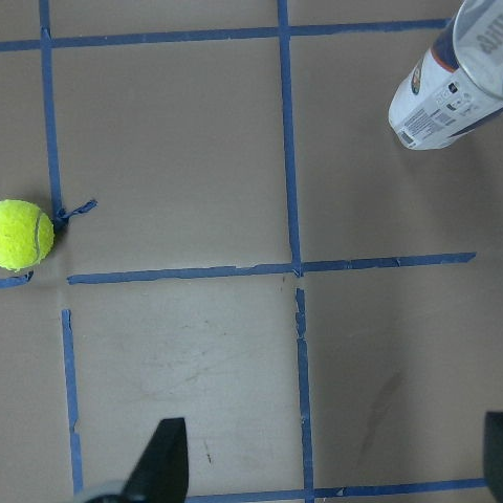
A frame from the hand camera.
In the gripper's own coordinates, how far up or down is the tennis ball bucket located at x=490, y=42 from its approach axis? 17.7 centimetres up
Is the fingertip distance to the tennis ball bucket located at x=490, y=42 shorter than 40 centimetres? yes
